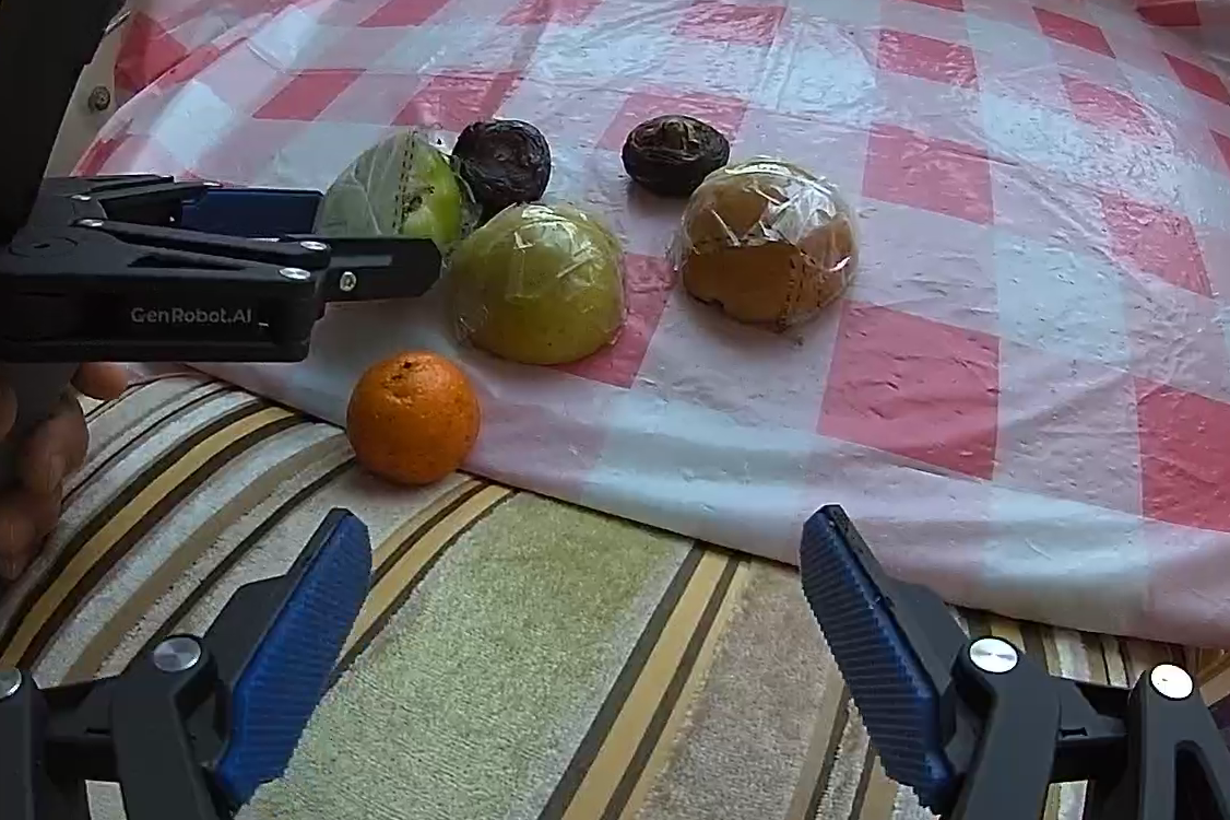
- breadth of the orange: 4 centimetres
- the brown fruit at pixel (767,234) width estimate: 6 centimetres
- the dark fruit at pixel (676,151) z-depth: 24 centimetres
